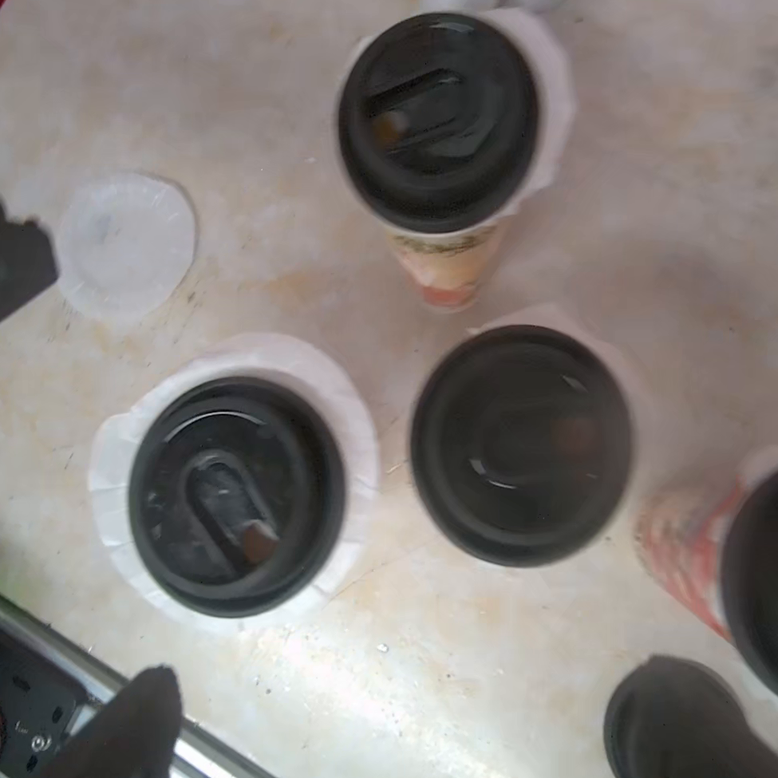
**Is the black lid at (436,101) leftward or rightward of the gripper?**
For the black lid at (436,101), it's right.

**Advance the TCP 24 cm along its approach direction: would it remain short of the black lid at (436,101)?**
nope

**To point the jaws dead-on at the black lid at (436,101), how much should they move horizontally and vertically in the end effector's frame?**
Move 1.2 cm to the right and 9.3 cm up.

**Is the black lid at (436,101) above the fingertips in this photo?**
Yep.

